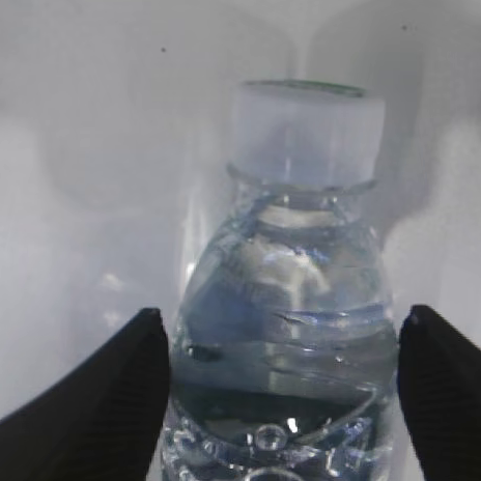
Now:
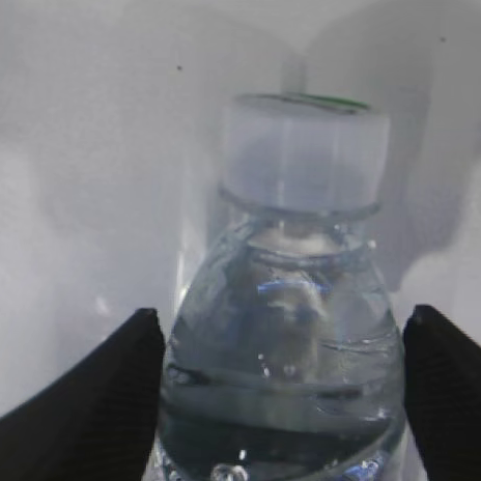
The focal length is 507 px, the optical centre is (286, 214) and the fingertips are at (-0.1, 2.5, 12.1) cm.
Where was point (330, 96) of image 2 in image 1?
[327, 82]
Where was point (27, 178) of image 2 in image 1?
[28, 158]
